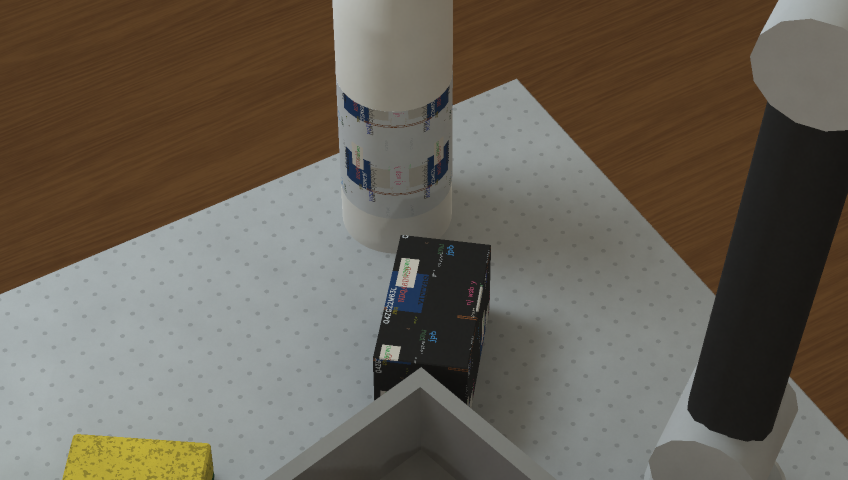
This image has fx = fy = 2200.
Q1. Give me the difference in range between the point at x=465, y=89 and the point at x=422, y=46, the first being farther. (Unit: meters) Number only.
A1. 1.22

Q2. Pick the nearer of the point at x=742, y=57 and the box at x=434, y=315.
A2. box at x=434, y=315

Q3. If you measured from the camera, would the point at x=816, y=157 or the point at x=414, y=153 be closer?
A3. point at x=816, y=157

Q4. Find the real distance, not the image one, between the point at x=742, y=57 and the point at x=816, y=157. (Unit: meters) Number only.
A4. 1.62

